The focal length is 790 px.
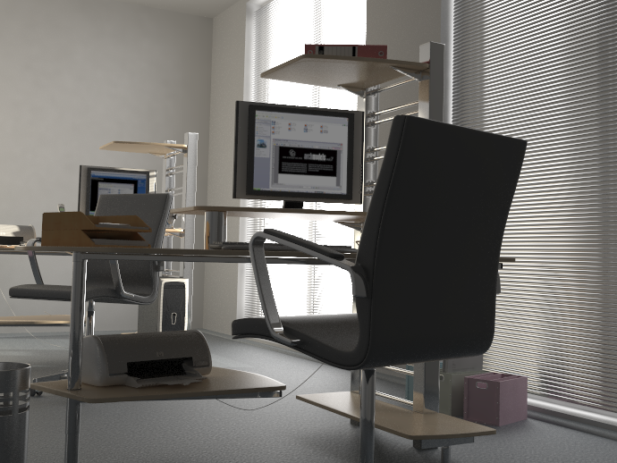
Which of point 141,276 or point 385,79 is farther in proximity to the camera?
point 141,276

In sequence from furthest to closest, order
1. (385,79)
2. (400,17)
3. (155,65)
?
(155,65)
(400,17)
(385,79)

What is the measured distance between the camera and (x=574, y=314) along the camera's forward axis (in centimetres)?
356

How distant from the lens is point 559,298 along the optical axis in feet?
11.9

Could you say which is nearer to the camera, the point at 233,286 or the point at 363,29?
the point at 363,29

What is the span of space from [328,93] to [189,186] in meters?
1.20

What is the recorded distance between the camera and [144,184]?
5.61 metres

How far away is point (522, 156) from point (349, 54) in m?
1.16

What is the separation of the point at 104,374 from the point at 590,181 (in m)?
2.23

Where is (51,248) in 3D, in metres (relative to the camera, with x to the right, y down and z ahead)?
(-0.79, 0.05, 2.49)

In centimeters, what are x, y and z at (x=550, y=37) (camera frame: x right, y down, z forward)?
(116, -93, 374)

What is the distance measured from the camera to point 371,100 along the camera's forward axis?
3.46 metres

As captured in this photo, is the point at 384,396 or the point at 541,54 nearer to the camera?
the point at 384,396

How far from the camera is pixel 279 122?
10.1 feet

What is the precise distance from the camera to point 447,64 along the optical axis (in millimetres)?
4420

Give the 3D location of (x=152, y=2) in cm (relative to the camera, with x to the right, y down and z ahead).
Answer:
(-141, -208, 719)

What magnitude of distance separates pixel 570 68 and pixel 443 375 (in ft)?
5.09

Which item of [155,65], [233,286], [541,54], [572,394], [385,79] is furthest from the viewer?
[155,65]

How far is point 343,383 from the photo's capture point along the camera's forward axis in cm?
455

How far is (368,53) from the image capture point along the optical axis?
305 centimetres

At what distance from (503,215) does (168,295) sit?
3.41 metres

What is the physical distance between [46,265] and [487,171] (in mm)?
5572

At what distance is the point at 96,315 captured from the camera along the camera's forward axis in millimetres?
7062
